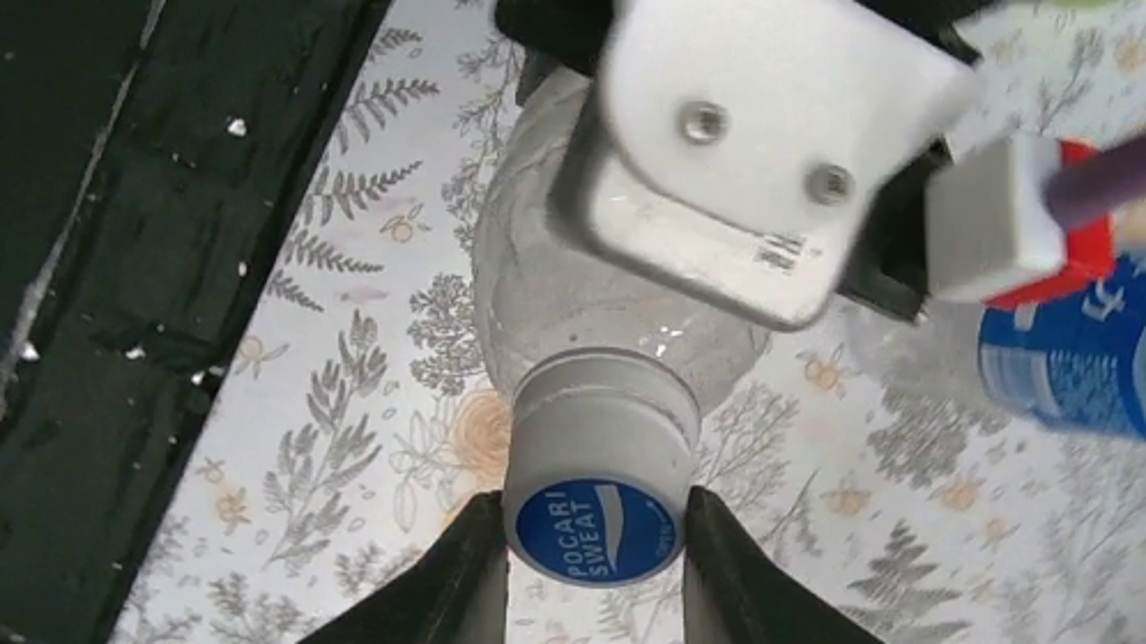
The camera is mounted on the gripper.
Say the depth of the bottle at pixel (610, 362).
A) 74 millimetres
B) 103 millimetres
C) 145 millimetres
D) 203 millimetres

C

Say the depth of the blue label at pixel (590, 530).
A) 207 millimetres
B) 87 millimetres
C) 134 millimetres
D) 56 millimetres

C

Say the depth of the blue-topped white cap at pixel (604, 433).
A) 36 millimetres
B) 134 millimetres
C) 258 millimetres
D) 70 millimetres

B

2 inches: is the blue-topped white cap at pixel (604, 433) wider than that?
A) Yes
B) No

B

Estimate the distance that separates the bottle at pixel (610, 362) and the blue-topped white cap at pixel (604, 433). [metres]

0.015 metres

